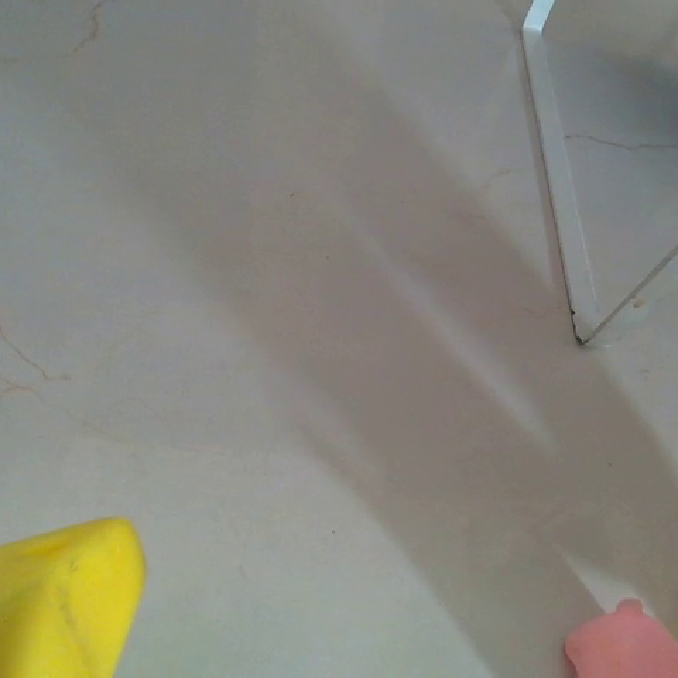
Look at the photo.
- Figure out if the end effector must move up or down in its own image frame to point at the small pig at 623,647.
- down
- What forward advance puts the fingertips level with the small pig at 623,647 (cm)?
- 2.7 centimeters
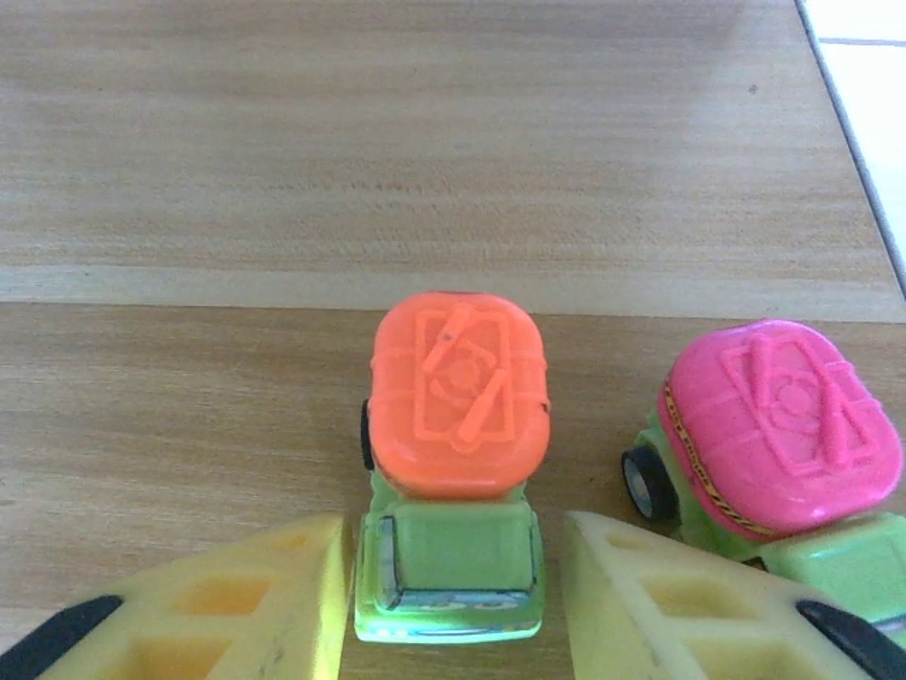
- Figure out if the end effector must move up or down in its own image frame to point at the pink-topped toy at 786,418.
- up
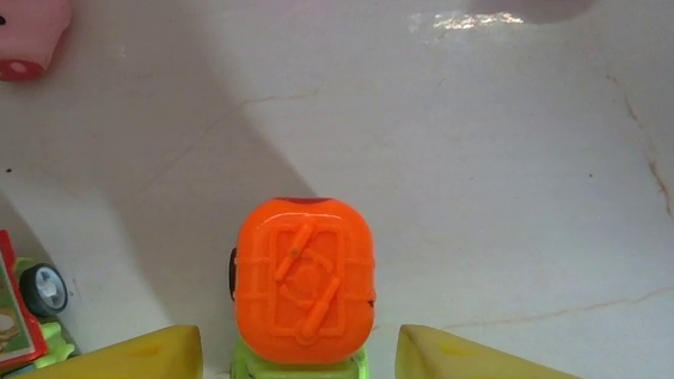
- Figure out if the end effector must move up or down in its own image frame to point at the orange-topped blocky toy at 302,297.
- up
